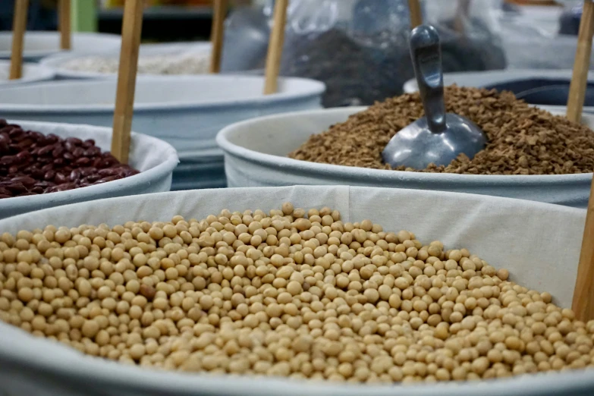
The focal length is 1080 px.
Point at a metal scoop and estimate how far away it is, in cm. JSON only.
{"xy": [436, 122], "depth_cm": 111.6}
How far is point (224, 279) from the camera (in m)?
0.95
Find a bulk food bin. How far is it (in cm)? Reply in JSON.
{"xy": [146, 61], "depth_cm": 182.0}
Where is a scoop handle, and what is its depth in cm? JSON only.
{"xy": [429, 74], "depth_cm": 108.6}
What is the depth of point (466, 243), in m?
0.99
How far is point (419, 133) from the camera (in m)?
1.13
